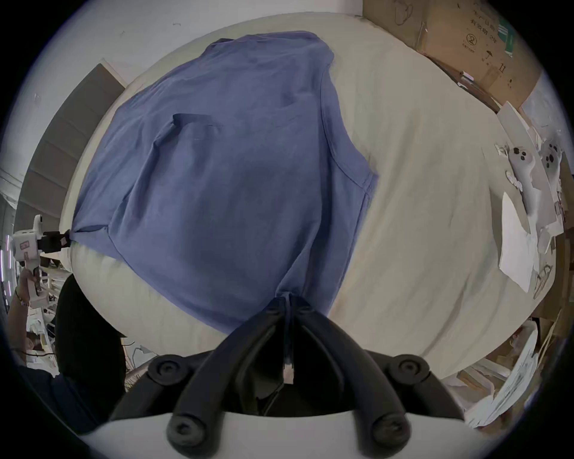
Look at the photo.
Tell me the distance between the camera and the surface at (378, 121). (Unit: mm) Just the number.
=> 123
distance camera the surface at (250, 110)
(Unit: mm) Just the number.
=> 132
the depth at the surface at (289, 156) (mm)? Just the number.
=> 121
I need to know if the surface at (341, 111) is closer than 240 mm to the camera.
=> Yes
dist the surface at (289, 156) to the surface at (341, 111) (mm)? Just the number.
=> 76
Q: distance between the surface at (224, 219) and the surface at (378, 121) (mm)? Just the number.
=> 162
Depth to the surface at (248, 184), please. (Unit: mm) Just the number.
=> 122
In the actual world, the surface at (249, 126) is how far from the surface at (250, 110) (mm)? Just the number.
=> 21
